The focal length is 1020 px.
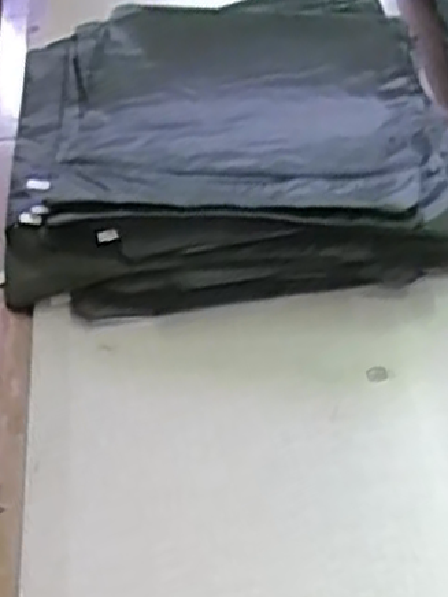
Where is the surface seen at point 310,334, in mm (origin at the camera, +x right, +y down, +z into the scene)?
(61, 26, 722)

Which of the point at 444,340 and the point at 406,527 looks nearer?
the point at 406,527

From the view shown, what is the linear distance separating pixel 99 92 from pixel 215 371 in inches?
12.79

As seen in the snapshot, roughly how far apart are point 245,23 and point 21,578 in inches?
24.25

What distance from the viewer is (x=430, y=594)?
0.567m

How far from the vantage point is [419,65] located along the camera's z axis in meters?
0.941

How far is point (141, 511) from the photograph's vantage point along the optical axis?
1.968 ft

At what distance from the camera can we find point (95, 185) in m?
0.771

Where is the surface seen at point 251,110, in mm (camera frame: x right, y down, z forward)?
(22, -155, 891)

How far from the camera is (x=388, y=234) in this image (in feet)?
2.405

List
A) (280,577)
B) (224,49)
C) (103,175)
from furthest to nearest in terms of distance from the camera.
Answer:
(224,49)
(103,175)
(280,577)

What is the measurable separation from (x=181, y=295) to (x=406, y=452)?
0.198 metres

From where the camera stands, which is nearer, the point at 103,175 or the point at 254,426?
the point at 254,426

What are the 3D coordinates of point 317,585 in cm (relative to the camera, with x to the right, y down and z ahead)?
(5.4, 16.3, 56.5)

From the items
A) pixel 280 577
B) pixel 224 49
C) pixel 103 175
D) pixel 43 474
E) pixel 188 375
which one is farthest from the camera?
pixel 224 49

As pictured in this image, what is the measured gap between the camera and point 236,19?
1009mm

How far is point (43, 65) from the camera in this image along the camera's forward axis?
37.65 inches

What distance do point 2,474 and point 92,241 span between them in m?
0.195

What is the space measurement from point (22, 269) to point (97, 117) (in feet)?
0.611

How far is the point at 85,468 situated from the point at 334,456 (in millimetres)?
158

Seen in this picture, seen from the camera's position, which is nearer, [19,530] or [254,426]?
[19,530]

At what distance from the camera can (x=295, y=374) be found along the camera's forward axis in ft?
2.266

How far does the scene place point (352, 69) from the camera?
94.5cm
